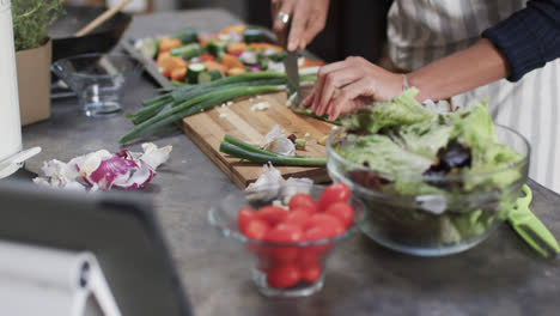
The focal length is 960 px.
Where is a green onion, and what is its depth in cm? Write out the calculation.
Pixel: (195, 108)
Edges: (120, 140), (282, 86)
Apparent span = √((282 − 120)² + (140 − 86)²) = 171 px
True span ≈ 26.2 cm
Distance from the camera = focal length × true span / apparent span = 960 × 26.2 / 171 = 147.1 cm
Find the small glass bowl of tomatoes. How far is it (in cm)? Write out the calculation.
Pixel: (288, 232)
Edges: (223, 235), (363, 222)
Apparent span = √((363 − 223)² + (235 − 222)²) = 141 px
True span ≈ 14.4 cm
Distance from the camera = focal length × true span / apparent span = 960 × 14.4 / 141 = 98.0 cm
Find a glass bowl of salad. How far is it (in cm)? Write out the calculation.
Pixel: (430, 172)
Edges: (329, 156), (518, 189)
Apparent span = √((518 − 329)² + (189 − 156)²) = 192 px
True span ≈ 20.6 cm
Distance from the camera = focal length × true span / apparent span = 960 × 20.6 / 192 = 103.0 cm
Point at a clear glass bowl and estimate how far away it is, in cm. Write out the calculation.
Pixel: (432, 210)
Edges: (336, 181), (518, 195)
Apparent span = √((518 − 336)² + (195 − 181)²) = 183 px
True span ≈ 19.6 cm
Distance from the camera = focal length × true span / apparent span = 960 × 19.6 / 183 = 102.8 cm
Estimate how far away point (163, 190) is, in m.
1.247
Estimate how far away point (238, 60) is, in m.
1.784
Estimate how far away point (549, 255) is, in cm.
107.9
